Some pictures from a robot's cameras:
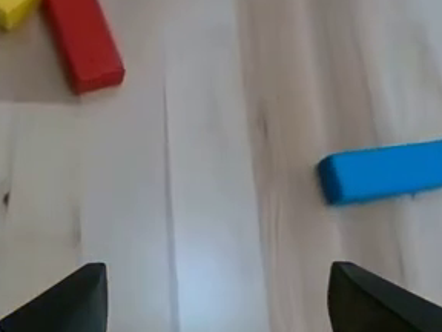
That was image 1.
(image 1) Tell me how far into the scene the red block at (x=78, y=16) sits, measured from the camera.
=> It's 24.3 cm away.
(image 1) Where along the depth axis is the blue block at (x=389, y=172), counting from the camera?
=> Around 26.8 cm.
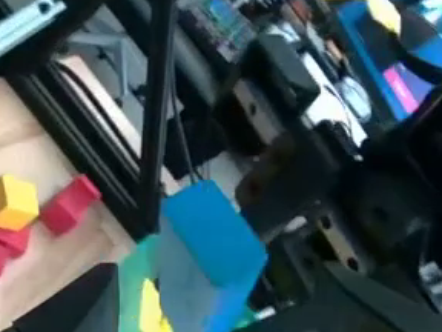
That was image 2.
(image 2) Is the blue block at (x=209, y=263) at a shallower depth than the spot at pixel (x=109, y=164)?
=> yep
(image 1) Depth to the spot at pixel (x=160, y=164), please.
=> Roughly 24.5 cm from the viewpoint.
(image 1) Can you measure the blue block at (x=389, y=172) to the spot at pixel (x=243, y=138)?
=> Around 7.7 cm.
